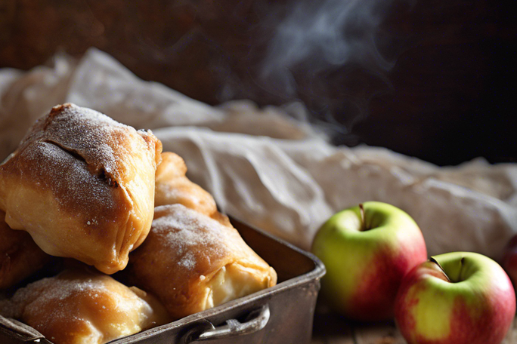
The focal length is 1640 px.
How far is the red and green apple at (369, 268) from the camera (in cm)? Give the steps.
Opposite edges: (369, 202), (369, 320)
Actual span: about 7.3 cm
Span in pixels = 320 - 202 = 118 px
Depth = focal length * actual span / span in pixels = 1640 * 7.3 / 118 = 101.5 cm
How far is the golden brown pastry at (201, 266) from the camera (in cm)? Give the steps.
Opposite edges: (126, 268), (273, 268)
Actual span: about 7.9 cm
Span in pixels = 273 - 126 = 147 px
Depth = focal length * actual span / span in pixels = 1640 * 7.9 / 147 = 88.1 cm
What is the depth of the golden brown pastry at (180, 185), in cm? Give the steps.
Opposite edges: (162, 152), (212, 215)
Actual span: about 4.6 cm
Span in pixels = sqrt((212 - 162)^2 + (215 - 152)^2) = 80 px
Depth = focal length * actual span / span in pixels = 1640 * 4.6 / 80 = 94.3 cm
